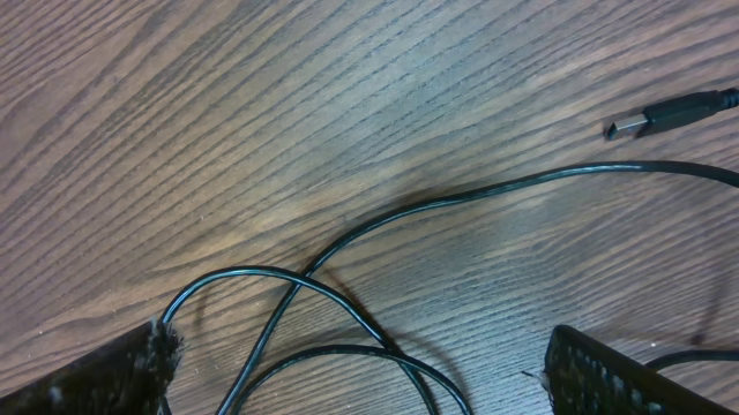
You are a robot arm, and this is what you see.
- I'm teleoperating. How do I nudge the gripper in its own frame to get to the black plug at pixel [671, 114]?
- 13.3 cm right, 4.0 cm up and 9.3 cm forward
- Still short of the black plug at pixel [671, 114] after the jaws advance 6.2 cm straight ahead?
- yep
